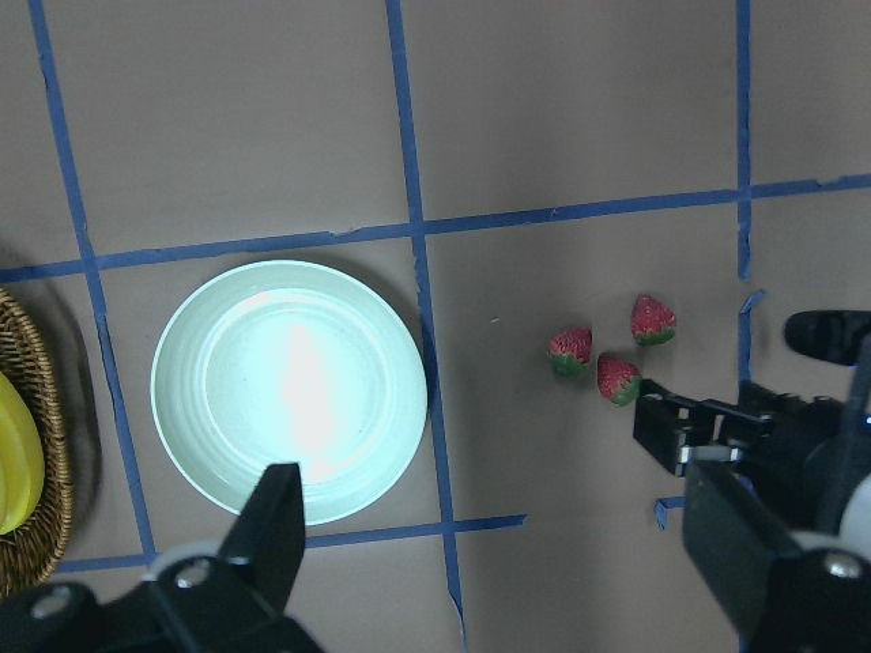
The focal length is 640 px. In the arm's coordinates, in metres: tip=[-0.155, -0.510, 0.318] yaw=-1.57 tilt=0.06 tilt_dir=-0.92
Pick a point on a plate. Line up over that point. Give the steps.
Plate: at (286, 363)
Going straight down, the gripper lands at: (453, 303)
Offset right in the picture ≈ -0.123 m
Offset up in the picture ≈ -0.042 m
Picture right, in the arm's axes = (cos(yaw), sin(yaw)) = (cos(-1.57), sin(-1.57)) = (0.001, -1.000)
Picture up, in the arm's axes = (-sin(yaw), cos(yaw)) = (1.000, 0.001)
Move = offset right · picture right + offset up · picture up = -0.123 · (0.001, -1.000) + (-0.042) · (1.000, 0.001) = (-0.042, 0.123) m
New position = tip + move = (-0.155, -0.510) + (-0.042, 0.123) = (-0.197, -0.387) m
Distance to move = √((-0.042)² + 0.123²) = 0.130 m
Lined up to begin with (within 0.02 m)? 0.130 ≥ 0.02, so no
